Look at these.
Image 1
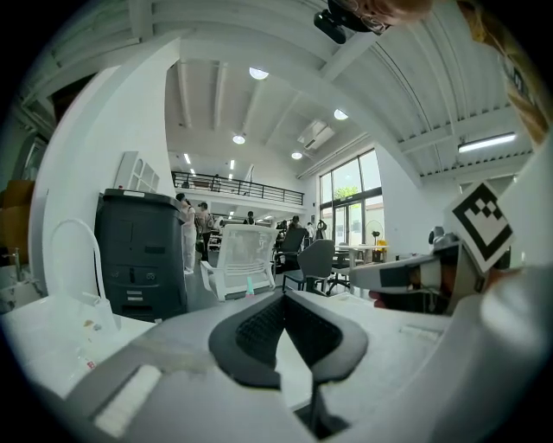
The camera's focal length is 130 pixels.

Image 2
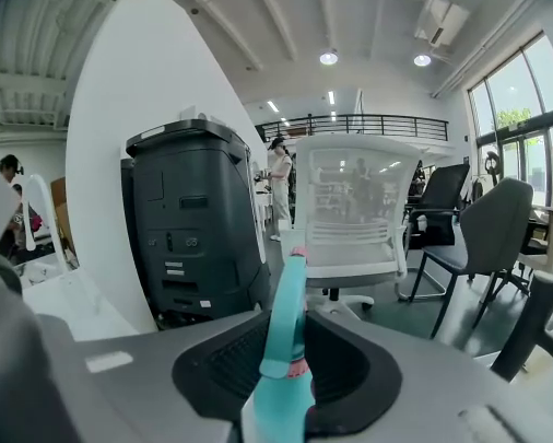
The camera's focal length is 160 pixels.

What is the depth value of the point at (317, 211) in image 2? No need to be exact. 0.6 m.
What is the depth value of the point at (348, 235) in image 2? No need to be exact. 0.6 m.
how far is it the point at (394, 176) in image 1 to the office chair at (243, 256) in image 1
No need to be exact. 4.5 m.
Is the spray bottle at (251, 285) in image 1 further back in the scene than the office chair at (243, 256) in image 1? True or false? False.
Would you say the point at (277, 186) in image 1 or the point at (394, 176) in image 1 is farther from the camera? The point at (277, 186) in image 1.
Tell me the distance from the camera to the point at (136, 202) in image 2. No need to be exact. 0.6 m.
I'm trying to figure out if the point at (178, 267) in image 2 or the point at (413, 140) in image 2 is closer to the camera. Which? The point at (178, 267) in image 2.
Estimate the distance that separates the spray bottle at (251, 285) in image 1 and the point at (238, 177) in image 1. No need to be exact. 6.2 m.
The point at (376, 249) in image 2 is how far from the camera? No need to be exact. 0.6 m.
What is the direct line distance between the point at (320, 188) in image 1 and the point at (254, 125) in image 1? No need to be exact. 4.1 m.
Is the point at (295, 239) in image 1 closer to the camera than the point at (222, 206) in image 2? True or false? False.
